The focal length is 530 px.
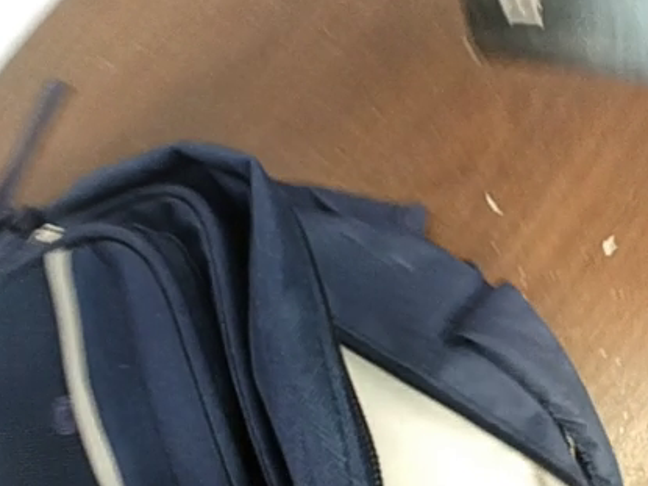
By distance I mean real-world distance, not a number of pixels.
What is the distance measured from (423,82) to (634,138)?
134mm

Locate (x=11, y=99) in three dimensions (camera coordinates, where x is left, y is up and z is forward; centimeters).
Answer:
(29.2, 14.0, 42.6)

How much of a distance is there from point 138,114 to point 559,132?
290mm

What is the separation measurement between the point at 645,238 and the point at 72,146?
0.40 metres

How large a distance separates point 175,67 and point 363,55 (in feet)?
0.47

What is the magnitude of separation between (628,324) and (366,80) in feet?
0.70

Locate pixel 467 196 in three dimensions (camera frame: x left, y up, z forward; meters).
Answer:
(-0.080, 0.027, 0.288)

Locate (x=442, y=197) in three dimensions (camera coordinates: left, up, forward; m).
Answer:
(-0.067, 0.026, 0.292)

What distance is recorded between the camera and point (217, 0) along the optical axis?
1.258 ft

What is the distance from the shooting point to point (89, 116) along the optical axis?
1.263 ft

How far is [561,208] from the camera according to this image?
10.73 inches

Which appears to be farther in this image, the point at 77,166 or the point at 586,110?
the point at 77,166

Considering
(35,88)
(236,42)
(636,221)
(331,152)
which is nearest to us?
(636,221)

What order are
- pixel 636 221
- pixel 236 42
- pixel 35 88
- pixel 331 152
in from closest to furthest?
pixel 636 221 → pixel 331 152 → pixel 236 42 → pixel 35 88

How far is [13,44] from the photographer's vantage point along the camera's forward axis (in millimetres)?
455

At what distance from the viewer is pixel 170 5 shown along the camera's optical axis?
1.304 feet

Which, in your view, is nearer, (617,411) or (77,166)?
(617,411)

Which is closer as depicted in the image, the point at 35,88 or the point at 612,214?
the point at 612,214

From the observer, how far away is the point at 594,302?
10.00 inches

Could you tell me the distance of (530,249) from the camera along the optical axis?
27.1 cm

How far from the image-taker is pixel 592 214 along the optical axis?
267mm

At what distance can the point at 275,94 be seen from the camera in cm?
34.1

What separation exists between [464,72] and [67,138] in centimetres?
30.1
